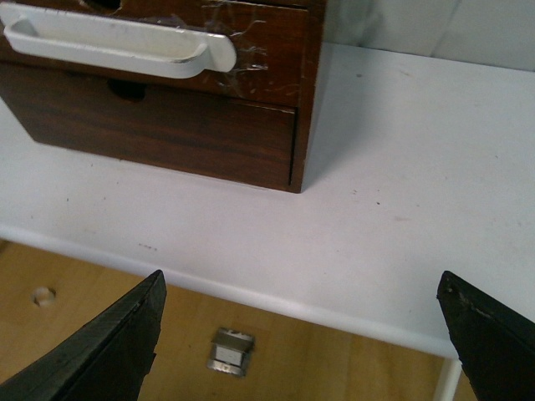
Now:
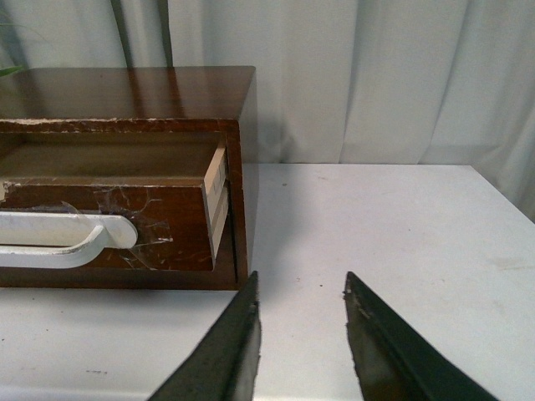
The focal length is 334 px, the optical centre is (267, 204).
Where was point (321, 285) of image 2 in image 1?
[378, 203]
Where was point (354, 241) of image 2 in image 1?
[427, 159]
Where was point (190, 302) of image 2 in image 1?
[239, 196]
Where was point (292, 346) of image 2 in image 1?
[336, 260]
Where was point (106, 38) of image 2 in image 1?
out of view
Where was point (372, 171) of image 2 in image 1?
[470, 73]
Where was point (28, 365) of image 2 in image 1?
[90, 228]
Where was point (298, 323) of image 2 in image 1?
[345, 238]
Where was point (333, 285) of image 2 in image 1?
[390, 205]
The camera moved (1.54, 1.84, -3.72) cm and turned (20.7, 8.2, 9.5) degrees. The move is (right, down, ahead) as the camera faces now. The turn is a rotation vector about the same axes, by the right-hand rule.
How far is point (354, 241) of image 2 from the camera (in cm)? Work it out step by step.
Same point in image 1: (427, 159)
Lens distortion: small
With the camera's turn undone = (427, 159) rotated by (-20.7, -8.2, -9.5) degrees = (373, 259)
Shift in x = 373 - 354 = 19 px
Pixels from centre = 373 - 267 = 106 px
Depth = (focal length * move right - pixels from centre * move ahead) / shift = (334 * 1.54 - 106 * (-3.72)) / 19 = (514.36 - (-394.32)) / 19 = 908.68 / 19 = 47.8 cm
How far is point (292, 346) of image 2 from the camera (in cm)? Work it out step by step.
Same point in image 1: (336, 260)
Lens distortion: small
With the camera's turn undone = (336, 260) rotated by (-20.7, -8.2, -9.5) degrees = (313, 385)
Shift in y = 385 - 346 = 39 px
Pixels from centre = 385 - 204 = 181 px
Depth = (focal length * move down - pixels from centre * move ahead) / shift = (334 * 1.84 - 181 * (-3.72)) / 39 = (614.56 - (-673.32)) / 39 = 1287.88 / 39 = 33.0 cm
